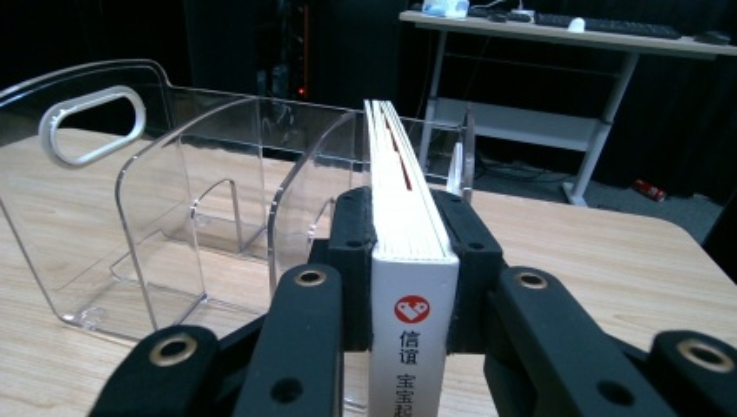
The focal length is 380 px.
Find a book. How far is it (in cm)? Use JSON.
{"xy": [395, 185], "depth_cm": 10.6}
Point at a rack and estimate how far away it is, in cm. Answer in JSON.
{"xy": [131, 198], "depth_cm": 18.6}
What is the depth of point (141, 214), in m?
0.196
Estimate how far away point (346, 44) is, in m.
1.615
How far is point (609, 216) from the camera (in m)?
0.413
